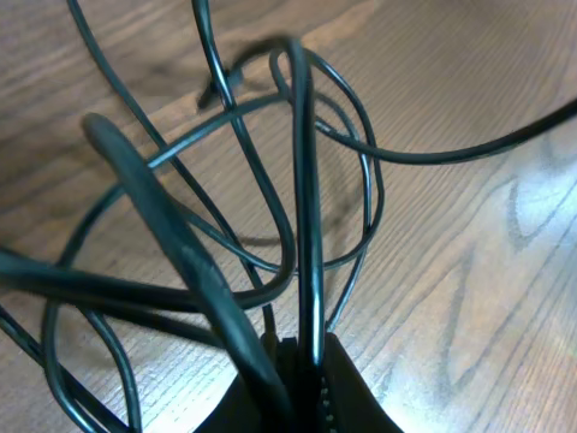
camera depth of pixel (427,277): 28 centimeters.
nearer item, pixel (488,315) vs pixel (467,59): Pixel (488,315).
pixel (396,262) observed depth: 27 centimeters.
pixel (40,223) z distance from camera: 19 centimeters.
closer: pixel (354,171) or pixel (123,82): Pixel (123,82).
line length pixel (123,82) to pixel (467,59): 28 centimeters.
distance pixel (488,315) to pixel (354,171): 15 centimeters.
